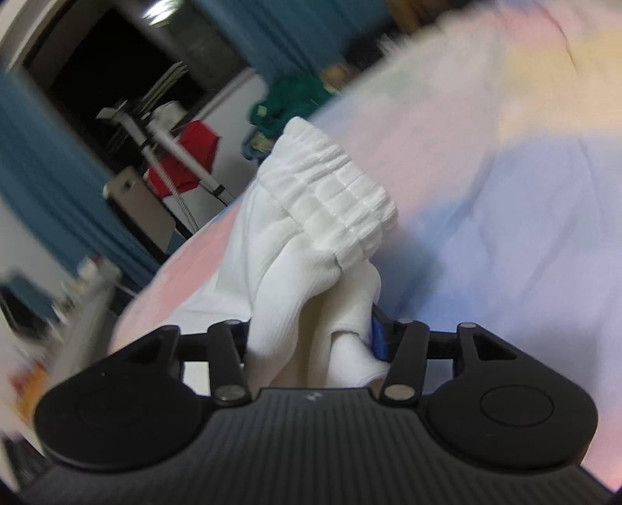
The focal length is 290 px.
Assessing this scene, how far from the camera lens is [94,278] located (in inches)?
51.92

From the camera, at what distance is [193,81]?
147.3 cm

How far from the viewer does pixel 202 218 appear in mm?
1669

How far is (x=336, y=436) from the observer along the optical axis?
46mm

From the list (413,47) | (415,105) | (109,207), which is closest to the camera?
(415,105)

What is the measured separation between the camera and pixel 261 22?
1186 millimetres

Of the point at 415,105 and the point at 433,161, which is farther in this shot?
the point at 415,105

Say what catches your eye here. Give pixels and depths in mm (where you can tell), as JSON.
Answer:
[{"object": "green cloth", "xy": [292, 97], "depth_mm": 1169}, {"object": "pastel blanket", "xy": [505, 194], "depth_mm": 198}, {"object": "white garment", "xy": [311, 241]}, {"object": "metal rack", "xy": [183, 156], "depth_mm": 985}]

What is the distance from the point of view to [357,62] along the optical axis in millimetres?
1107

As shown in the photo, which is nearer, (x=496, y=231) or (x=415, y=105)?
(x=496, y=231)

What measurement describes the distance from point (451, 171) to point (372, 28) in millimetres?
1609

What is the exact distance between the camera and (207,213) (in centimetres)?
165.8

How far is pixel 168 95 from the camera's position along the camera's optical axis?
1.524 meters

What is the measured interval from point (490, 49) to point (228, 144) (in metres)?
1.447

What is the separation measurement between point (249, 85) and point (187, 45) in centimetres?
50.8

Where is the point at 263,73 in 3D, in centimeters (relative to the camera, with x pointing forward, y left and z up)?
(134.1, 29.0, 91.9)

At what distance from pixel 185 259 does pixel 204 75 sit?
1417mm

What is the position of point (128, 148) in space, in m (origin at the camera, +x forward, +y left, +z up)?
(1.659, 1.343, 0.681)
